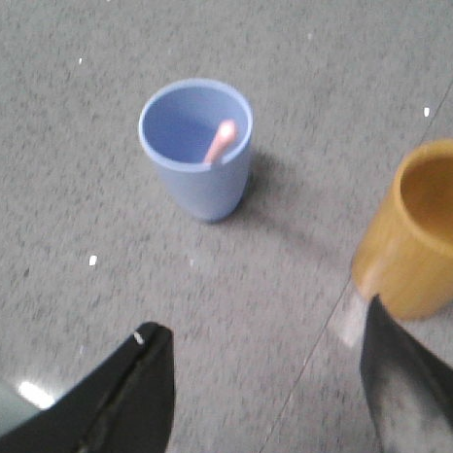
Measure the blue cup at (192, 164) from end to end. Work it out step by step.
True size ≈ 10.5 cm
Endpoints: (190, 213), (198, 79)
Size in pixels = √((198 − 190)² + (213 − 79)²) = 134 px
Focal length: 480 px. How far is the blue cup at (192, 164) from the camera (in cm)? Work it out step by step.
Depth = focal length × true size / size in pixels = 480 × 10.5 / 134 = 37.6 cm
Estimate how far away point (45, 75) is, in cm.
48.9
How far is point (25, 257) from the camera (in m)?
0.399
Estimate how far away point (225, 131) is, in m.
0.299
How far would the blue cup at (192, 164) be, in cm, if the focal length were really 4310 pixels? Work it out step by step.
Depth = focal length × true size / size in pixels = 4310 × 10.5 / 134 = 337.7 cm
